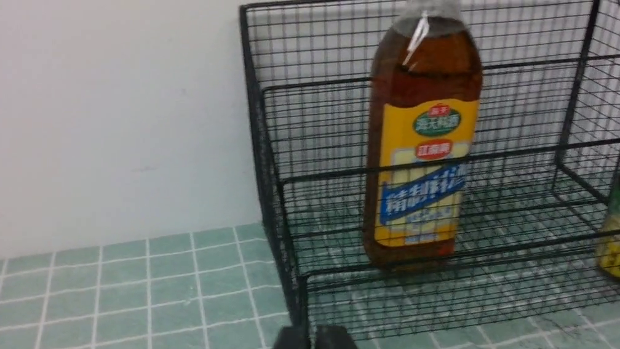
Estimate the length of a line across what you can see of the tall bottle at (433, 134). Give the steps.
Real size ≈ 8.0 cm
Endpoints: (368, 131), (473, 137)
Size in the image = sqrt((473 - 368)^2 + (137 - 131)^2) = 105 px
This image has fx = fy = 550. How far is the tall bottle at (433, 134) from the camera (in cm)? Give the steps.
Depth = focal length * real size / size in the image = 550 * 8.0 / 105 = 41.9 cm
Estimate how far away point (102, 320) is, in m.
0.509
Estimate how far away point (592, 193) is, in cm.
65.4
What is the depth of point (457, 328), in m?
0.501
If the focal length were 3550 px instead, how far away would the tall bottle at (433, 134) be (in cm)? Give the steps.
Depth = focal length * real size / size in the image = 3550 * 8.0 / 105 = 270.5 cm
